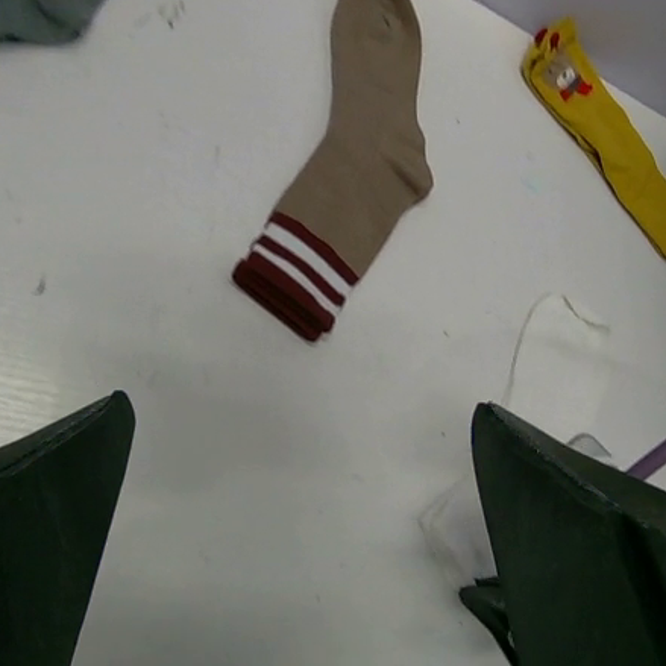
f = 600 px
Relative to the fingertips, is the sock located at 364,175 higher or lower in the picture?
higher
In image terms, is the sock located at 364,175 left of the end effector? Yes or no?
no
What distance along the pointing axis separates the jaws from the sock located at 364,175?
29.2 centimetres
